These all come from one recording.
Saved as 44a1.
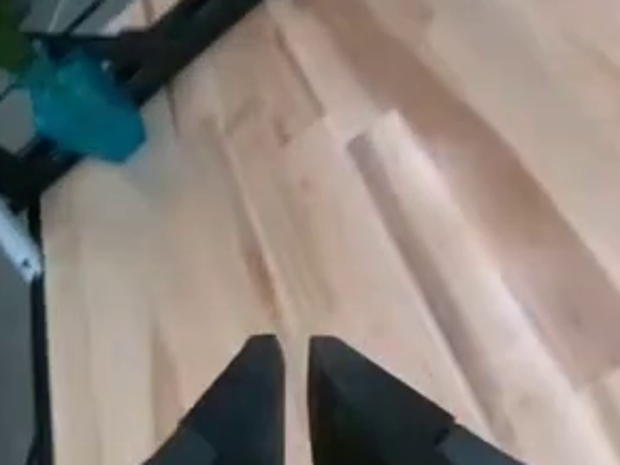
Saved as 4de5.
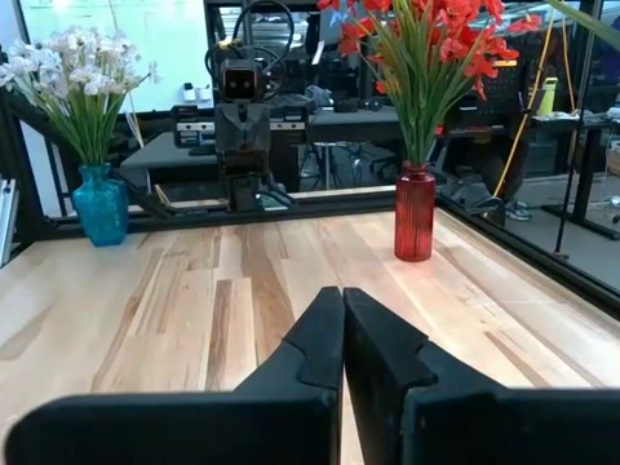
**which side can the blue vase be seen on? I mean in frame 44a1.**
left

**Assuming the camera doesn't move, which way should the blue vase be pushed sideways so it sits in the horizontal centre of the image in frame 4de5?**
right

